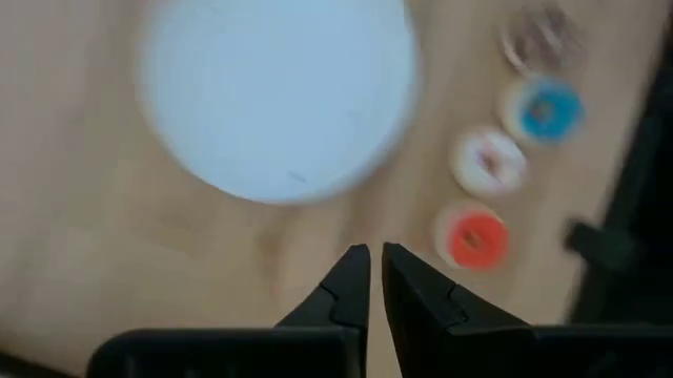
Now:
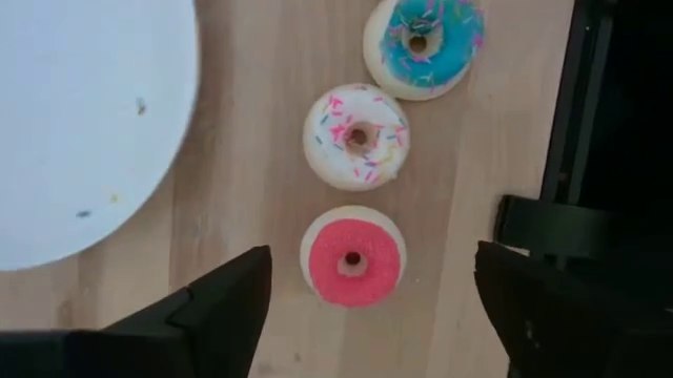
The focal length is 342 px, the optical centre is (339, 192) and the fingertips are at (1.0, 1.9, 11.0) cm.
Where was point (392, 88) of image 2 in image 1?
[518, 137]
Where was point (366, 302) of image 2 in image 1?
[481, 265]
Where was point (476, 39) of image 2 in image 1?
[578, 114]
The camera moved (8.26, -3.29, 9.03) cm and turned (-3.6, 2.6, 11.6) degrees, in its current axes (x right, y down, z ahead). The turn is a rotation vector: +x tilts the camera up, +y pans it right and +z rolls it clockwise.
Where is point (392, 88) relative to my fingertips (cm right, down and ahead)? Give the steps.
In image 1: (518, 137)
Lens distortion: small
With the camera's turn undone = (518, 137) rotated by (3.6, -2.6, -11.6) degrees = (485, 83)
Shift in x = 485 − 392 = 93 px
Pixels from centre = 485 − 339 = 146 px
Depth = (focal length × move right − pixels from centre × move ahead) / shift = (342 × 8.26 − 146 × 9.03) / 93 = (2824.92 − 1318.38) / 93 = 1506.54 / 93 = 16.2 cm
Right of the camera = (x − centre x) × depth / focal length = (392 − 339) × 16.2 / 342 = 2.5 cm
Down from the camera = (y − centre y) × depth / focal length = (88 − 192) × 16.2 / 342 = -4.9 cm
Offset = (right, down, depth) − fingertips = (2.5, -4.9, 16.2) − (1.0, 1.9, 11.0) = (1.5, -6.8, 5.2) cm
Would closing now pinch that exact spot? no
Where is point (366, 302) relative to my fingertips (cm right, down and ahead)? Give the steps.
In image 1: (481, 265)
Lens distortion: small
With the camera's turn undone = (481, 265) rotated by (3.6, -2.6, -11.6) degrees = (471, 214)
Shift in x = 471 − 366 = 105 px
Pixels from centre = 471 − 339 = 132 px
Depth = (focal length × move right − pixels from centre × move ahead) / shift = (342 × 8.26 − 132 × 9.03) / 105 = (2824.92 − 1191.96) / 105 = 1632.96 / 105 = 15.6 cm
Right of the camera = (x − centre x) × depth / focal length = (366 − 339) × 15.6 / 342 = 1.2 cm
Down from the camera = (y − centre y) × depth / focal length = (302 − 192) × 15.6 / 342 = 5.0 cm
Offset = (right, down, depth) − fingertips = (1.2, 5.0, 15.6) − (1.0, 1.9, 11.0) = (0.2, 3.1, 4.6) cm
Would closing now pinch that exact spot? no
